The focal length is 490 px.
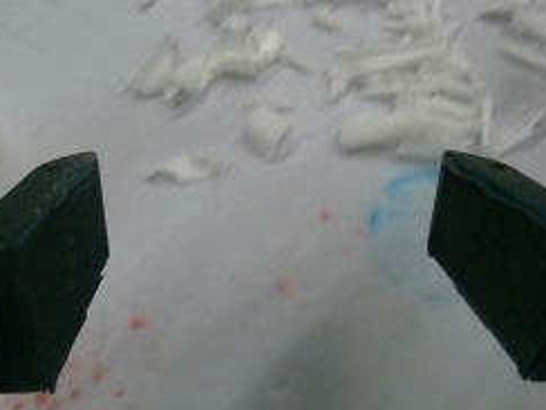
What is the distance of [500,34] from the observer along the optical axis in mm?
204

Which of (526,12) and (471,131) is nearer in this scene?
(471,131)

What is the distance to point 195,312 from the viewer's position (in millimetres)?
147

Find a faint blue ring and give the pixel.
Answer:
[408,234]

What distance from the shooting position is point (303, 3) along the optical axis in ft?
0.77

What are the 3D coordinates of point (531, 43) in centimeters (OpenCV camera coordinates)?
(10.2, -6.4, 19.9)

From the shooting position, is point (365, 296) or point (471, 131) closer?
point (365, 296)

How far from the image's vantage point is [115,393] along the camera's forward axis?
0.440 feet

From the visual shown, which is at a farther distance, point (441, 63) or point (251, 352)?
point (441, 63)

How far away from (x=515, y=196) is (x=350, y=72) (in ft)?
0.40

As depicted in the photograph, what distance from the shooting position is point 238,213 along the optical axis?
0.17m

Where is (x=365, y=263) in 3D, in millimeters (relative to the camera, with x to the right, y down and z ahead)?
(28, 18, 150)

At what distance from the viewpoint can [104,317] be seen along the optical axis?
0.488 ft

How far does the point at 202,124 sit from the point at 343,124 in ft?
0.18

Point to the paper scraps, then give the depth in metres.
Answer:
[352, 70], 0.200 metres

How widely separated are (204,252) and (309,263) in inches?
1.36

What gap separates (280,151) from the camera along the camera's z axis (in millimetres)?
182

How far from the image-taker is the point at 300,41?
0.718ft

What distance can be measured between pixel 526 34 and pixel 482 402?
150mm
